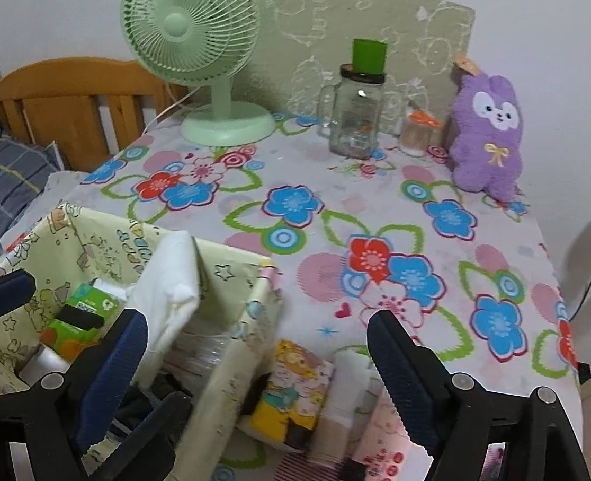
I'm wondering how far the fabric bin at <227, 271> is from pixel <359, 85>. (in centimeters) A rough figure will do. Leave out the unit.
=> 35
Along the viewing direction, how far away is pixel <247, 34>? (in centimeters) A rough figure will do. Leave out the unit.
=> 37
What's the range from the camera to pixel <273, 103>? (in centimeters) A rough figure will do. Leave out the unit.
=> 63
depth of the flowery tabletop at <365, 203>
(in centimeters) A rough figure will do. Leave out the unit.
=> 42
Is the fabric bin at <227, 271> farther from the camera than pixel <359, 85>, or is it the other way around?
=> pixel <359, 85>
